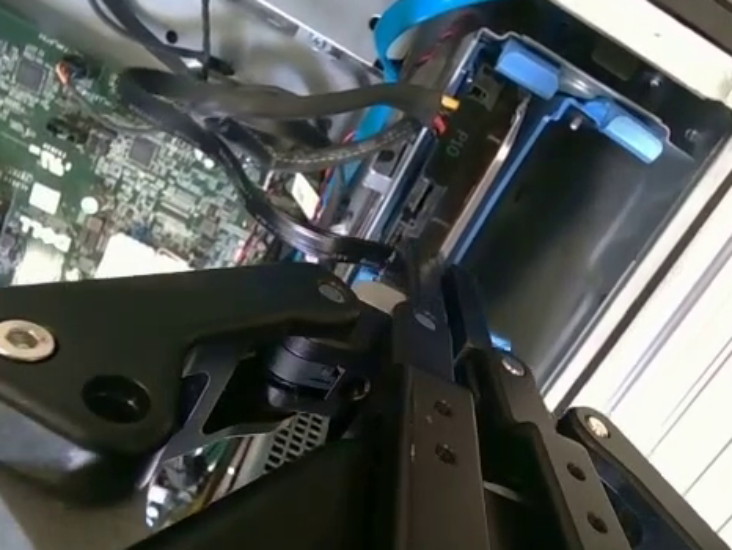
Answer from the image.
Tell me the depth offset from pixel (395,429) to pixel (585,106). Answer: Around 0.097 meters deeper.
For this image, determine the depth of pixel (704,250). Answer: Close to 0.329 meters.
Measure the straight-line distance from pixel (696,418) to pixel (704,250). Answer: Around 0.107 meters.
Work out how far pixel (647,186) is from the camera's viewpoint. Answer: 0.188 meters from the camera.
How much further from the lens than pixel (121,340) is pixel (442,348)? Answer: Pixel (442,348) sits 0.035 meters further back.
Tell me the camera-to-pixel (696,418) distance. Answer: 0.361 meters from the camera.
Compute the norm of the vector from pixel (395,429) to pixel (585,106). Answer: ~0.135 meters
